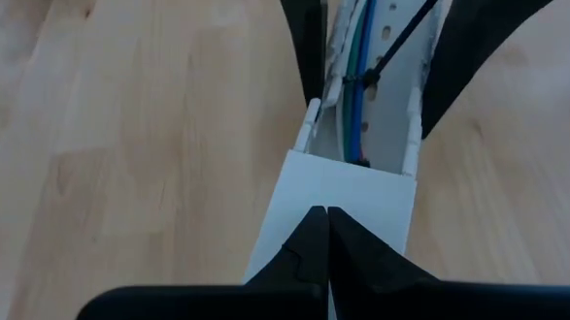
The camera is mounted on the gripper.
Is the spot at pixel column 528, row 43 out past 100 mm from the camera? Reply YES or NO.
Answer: YES
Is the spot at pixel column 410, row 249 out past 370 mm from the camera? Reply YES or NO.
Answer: NO
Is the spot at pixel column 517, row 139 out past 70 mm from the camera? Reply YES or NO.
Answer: YES
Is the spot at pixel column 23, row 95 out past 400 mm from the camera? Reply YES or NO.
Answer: NO
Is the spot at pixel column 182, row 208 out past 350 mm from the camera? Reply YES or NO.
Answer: NO
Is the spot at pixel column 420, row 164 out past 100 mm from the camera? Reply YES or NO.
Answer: YES
